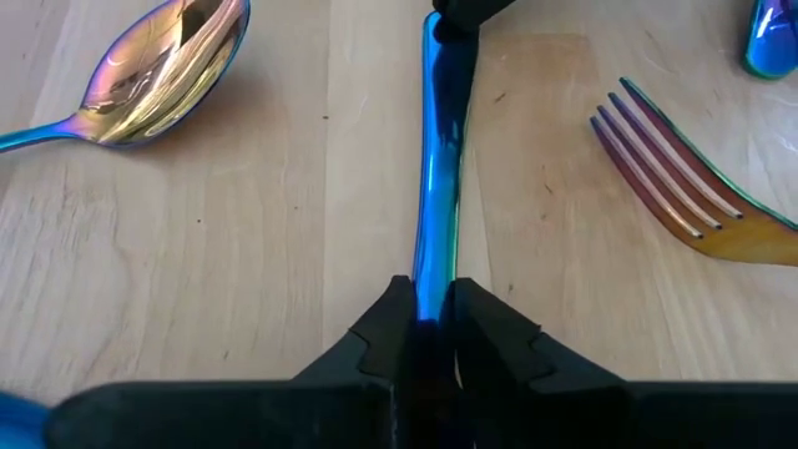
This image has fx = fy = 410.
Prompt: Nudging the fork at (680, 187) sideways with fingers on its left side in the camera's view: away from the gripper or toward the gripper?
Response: Away from the gripper.

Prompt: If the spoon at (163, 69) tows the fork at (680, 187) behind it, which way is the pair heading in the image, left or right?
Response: Left.

